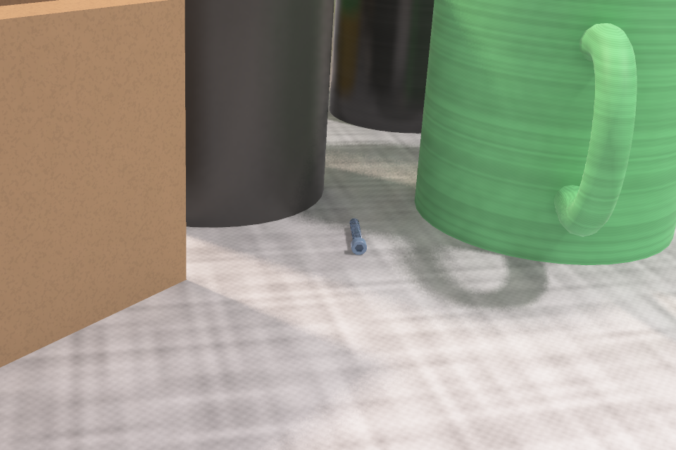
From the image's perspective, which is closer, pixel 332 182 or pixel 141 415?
pixel 141 415

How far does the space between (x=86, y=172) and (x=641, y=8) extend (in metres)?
0.151

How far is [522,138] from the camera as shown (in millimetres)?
254

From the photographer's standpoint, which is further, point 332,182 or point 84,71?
point 332,182

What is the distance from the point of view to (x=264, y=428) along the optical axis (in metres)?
0.179

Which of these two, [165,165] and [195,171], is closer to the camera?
[165,165]

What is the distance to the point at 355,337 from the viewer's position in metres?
0.215

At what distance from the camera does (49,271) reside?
0.198m

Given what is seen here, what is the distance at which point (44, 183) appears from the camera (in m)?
0.191

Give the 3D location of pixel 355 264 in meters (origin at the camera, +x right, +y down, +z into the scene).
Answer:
(0.005, 0.011, 0.255)

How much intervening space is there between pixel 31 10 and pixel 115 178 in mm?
43

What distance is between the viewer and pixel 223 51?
10.00 inches

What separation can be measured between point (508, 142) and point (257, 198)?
0.258 ft

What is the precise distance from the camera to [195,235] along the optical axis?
26.7cm

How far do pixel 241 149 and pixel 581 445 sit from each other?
0.445ft

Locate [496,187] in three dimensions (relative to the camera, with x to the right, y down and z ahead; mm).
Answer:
(47, -11, 263)

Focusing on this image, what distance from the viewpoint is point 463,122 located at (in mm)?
265
